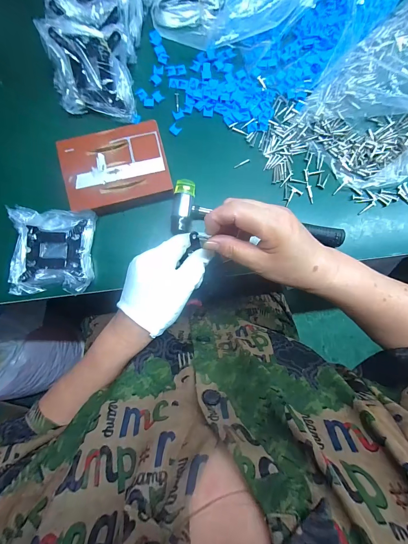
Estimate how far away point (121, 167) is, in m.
0.35
